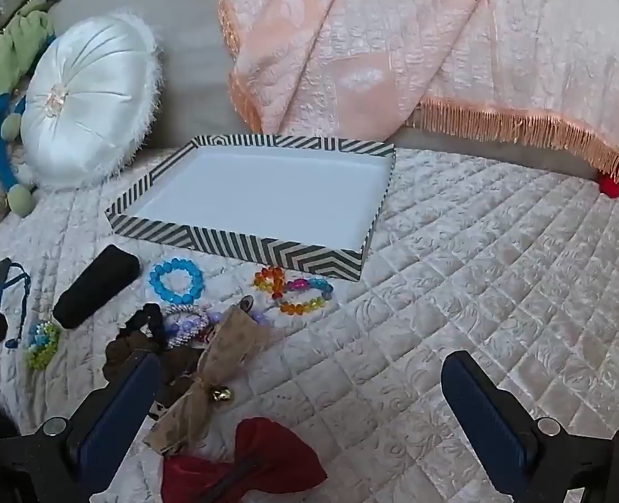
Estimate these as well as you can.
Prompt: Are the camera and pixel 49,369 separated by more than 10 cm?
A: No B: Yes
Response: B: Yes

Prompt: Is it pixel 45,244 or pixel 285,344 that's closer to the camera?
A: pixel 285,344 B: pixel 45,244
Response: A: pixel 285,344

Prompt: Pixel 516,359 is how far from the camera?
A: 22.3 cm B: 10.7 cm
Response: A: 22.3 cm

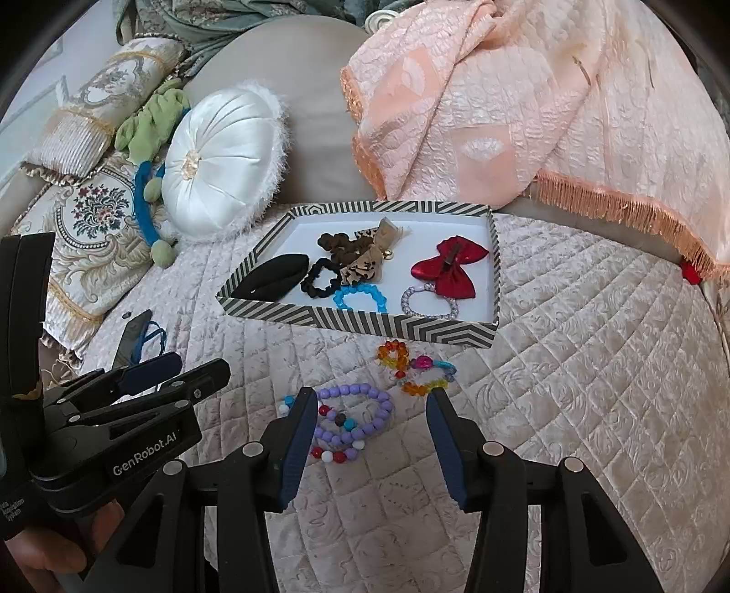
Prompt: Are the camera and pixel 367,348 separated by more than 40 cm?
A: No B: Yes
Response: A: No

Prompt: Is it pixel 238,275 or pixel 224,176 that's closer to the camera?
A: pixel 224,176 B: pixel 238,275
Response: B: pixel 238,275

Prompt: Pixel 577,201 is how far from the camera?
A: 31.1 cm B: 145.5 cm C: 67.3 cm
Response: A: 31.1 cm

